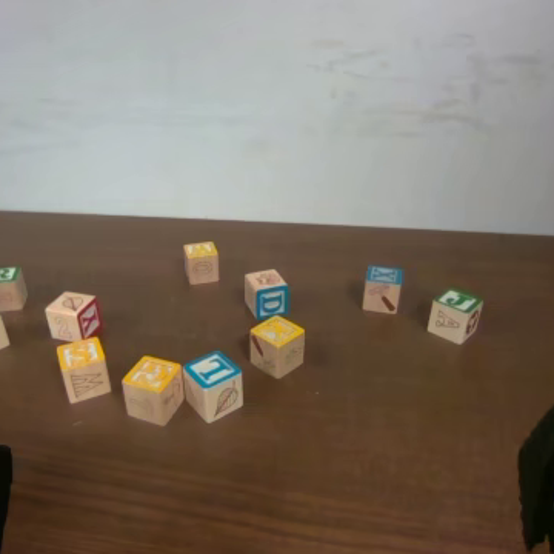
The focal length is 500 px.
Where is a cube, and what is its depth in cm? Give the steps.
Location: (211, 374)
Opposite edges: (200, 359), (227, 412)
Apparent size = sqrt((227 - 200)^2 + (412 - 359)^2) = 59 px
True size ≈ 4.1 cm
Depth = focal length * true size / apparent size = 500 * 4.1 / 59 = 34.7 cm
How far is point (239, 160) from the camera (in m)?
0.61
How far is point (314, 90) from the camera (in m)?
0.56
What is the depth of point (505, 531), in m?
0.26
